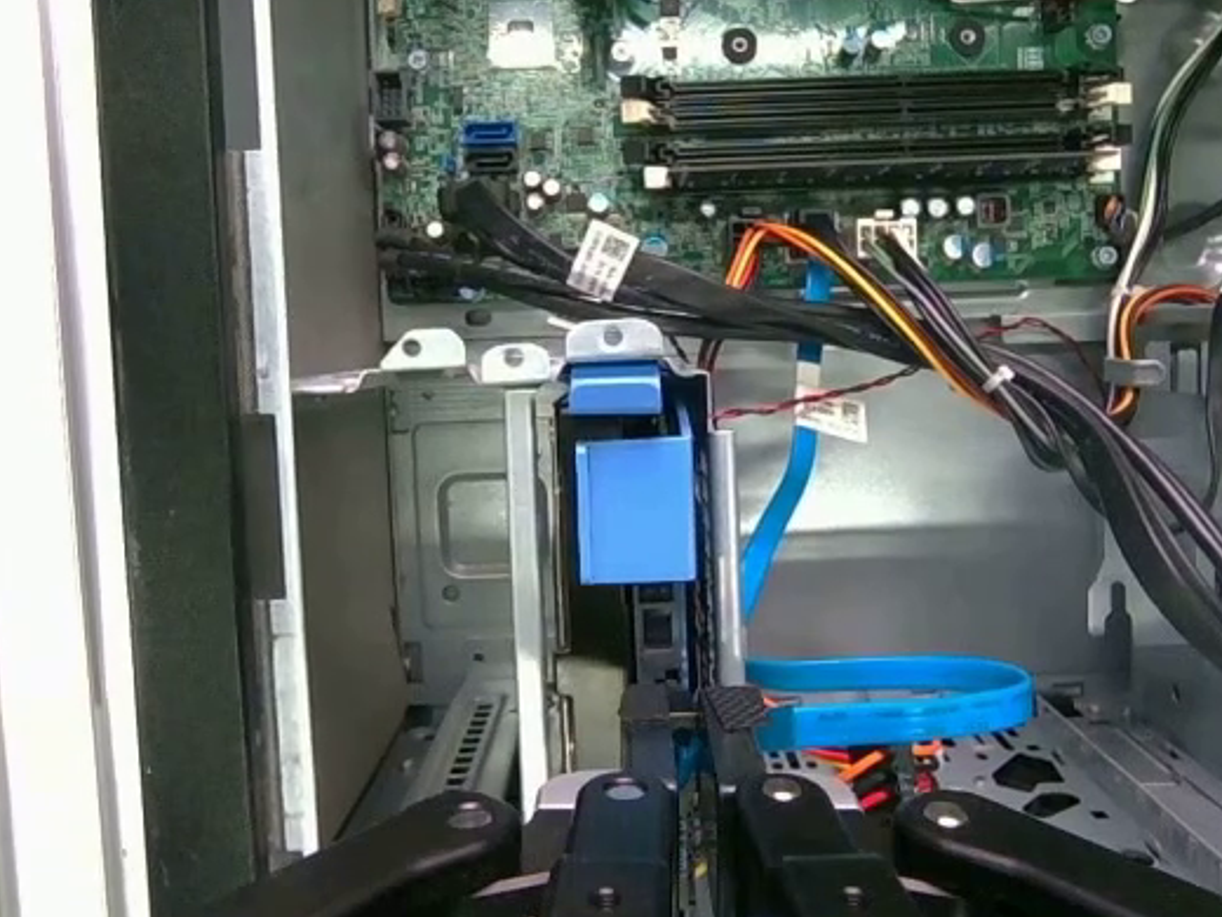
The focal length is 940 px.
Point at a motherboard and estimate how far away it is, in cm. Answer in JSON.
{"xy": [682, 19], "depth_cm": 30.3}
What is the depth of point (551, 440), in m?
0.17
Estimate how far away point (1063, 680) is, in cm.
32.7
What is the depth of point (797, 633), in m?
0.33
